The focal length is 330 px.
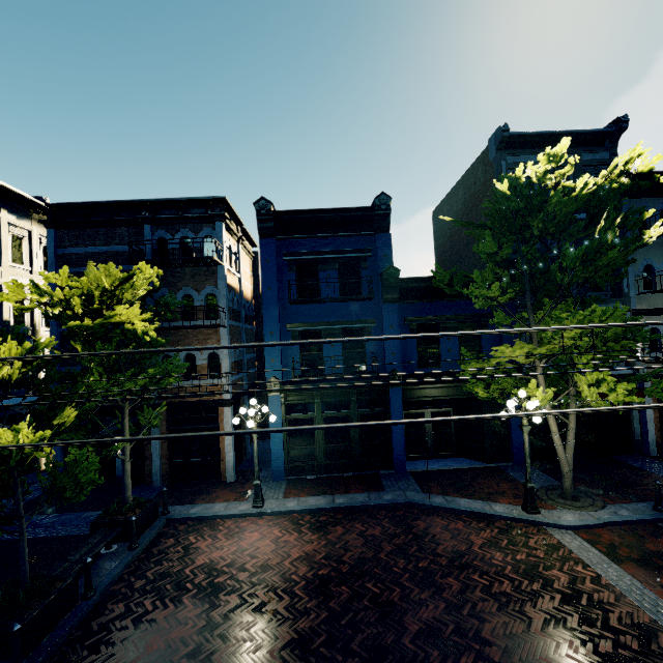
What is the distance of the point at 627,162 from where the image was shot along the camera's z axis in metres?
10.0

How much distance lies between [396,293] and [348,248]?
9.37ft

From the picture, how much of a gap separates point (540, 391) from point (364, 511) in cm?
673

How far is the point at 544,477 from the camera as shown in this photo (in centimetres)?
1251

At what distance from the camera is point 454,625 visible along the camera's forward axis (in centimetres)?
648

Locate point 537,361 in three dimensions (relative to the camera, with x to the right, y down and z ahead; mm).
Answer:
(6654, 955, 10727)

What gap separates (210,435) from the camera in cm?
210

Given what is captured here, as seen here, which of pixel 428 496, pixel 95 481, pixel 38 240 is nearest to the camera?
pixel 95 481

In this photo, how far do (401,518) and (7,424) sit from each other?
17667 millimetres

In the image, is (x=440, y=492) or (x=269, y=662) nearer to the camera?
(x=269, y=662)

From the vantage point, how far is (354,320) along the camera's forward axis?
13891 millimetres

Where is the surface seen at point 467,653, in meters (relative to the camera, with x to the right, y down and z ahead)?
(2.42, 5.72, 5.89)

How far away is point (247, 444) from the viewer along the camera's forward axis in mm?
16750

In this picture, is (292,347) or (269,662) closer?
(269,662)

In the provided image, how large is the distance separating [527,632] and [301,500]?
7.21 metres

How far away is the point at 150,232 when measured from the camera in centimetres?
1401

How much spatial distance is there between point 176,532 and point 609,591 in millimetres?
11277

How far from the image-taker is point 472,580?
25.0 feet

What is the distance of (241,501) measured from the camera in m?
11.9

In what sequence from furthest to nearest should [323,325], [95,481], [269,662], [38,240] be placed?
[38,240] > [323,325] > [95,481] > [269,662]

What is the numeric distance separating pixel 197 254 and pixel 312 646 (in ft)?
43.7

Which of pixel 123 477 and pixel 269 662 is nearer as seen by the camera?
pixel 269 662

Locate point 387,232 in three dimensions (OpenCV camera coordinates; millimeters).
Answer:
(2395, -4197, 14062)
